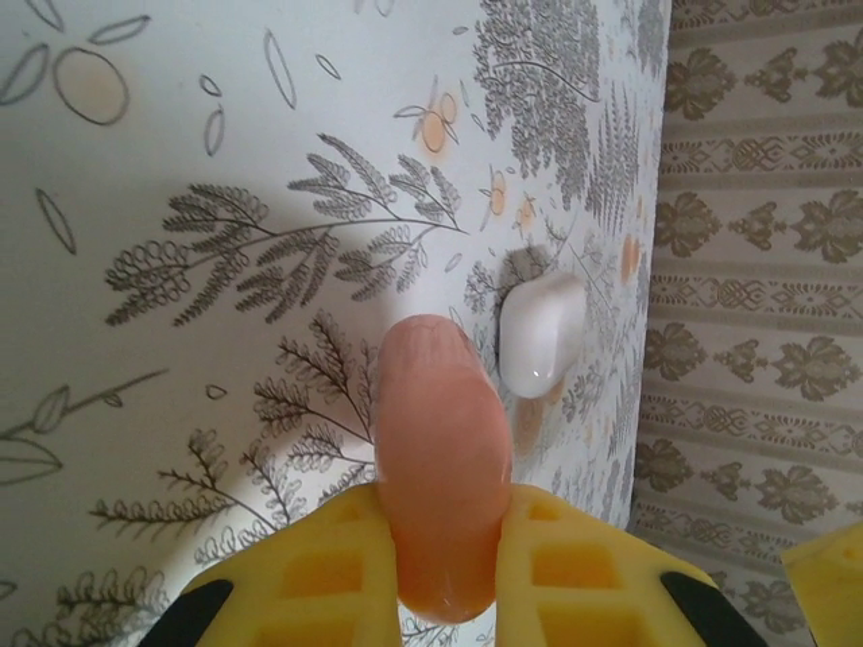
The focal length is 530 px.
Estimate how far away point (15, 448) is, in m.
0.066
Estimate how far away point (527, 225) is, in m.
0.214
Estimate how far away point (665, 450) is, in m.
0.613
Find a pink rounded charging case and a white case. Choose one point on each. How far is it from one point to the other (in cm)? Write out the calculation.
Pink rounded charging case: pixel (438, 458), depth: about 7.3 cm
White case: pixel (542, 333), depth: about 18.7 cm
Offset across the image: about 4.0 cm
Depth offset = 18.7 - 7.3 = 11.4 cm
Total distance = sqrt(offset across the image^2 + depth offset^2) = sqrt(4.0^2 + 11.4^2) = 12.1 cm
